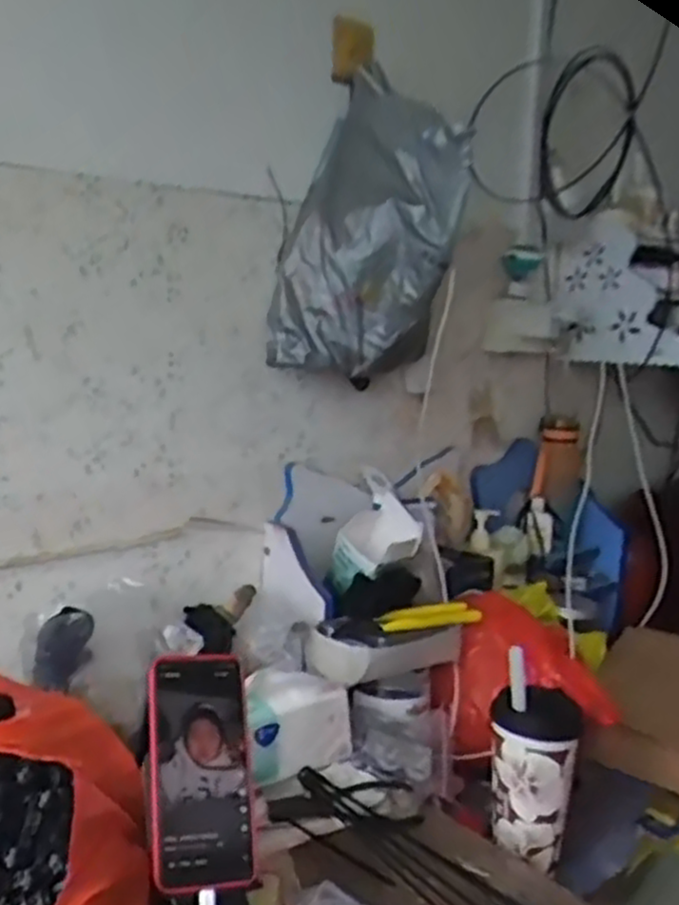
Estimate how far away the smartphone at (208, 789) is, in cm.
57.7
